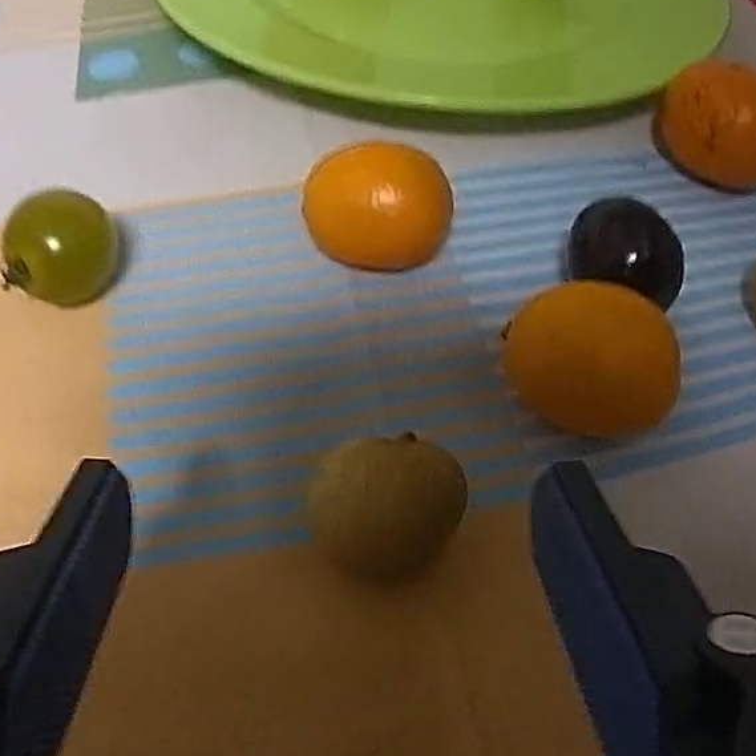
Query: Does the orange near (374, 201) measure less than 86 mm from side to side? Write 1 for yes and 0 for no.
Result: 1
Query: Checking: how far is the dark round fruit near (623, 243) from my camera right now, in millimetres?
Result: 173 mm
